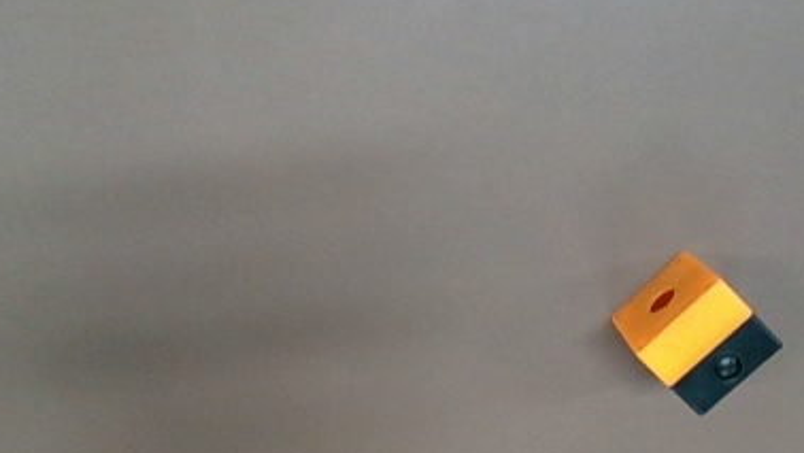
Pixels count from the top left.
- Before the grasp: does the block near (690, 326) fit within a 0.05 metres grip aperture?
Options: No | Yes
- No
